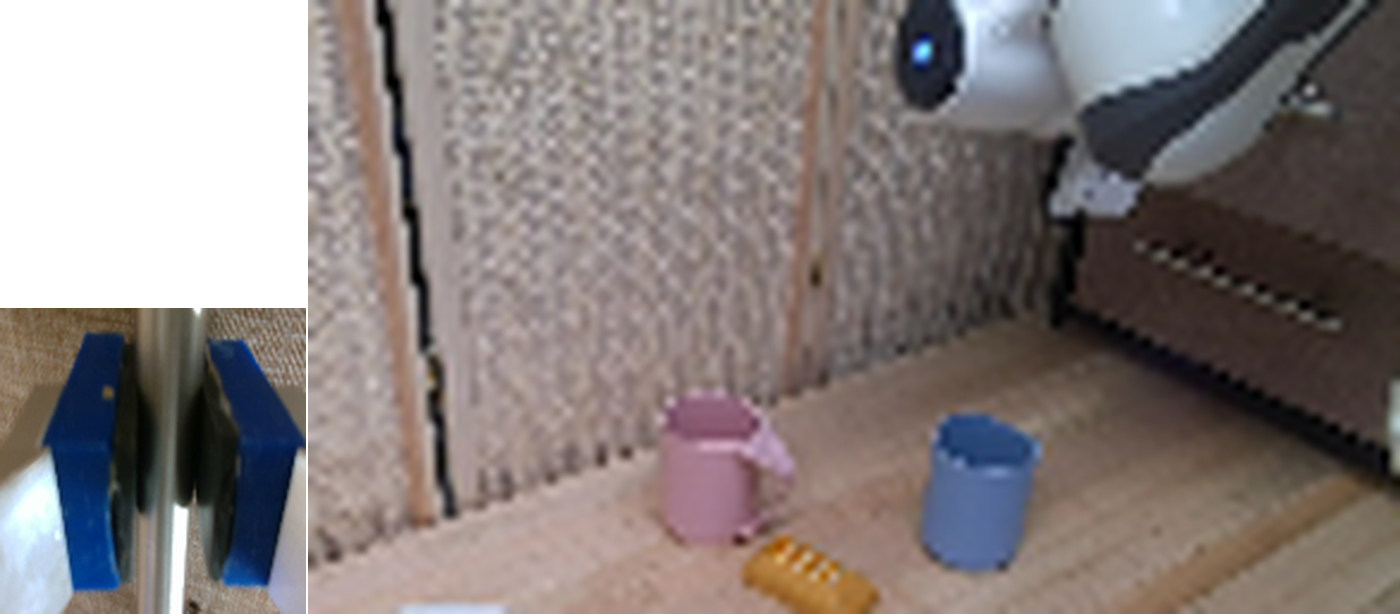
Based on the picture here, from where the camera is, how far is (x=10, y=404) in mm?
260

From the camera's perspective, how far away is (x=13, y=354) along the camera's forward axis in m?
0.241
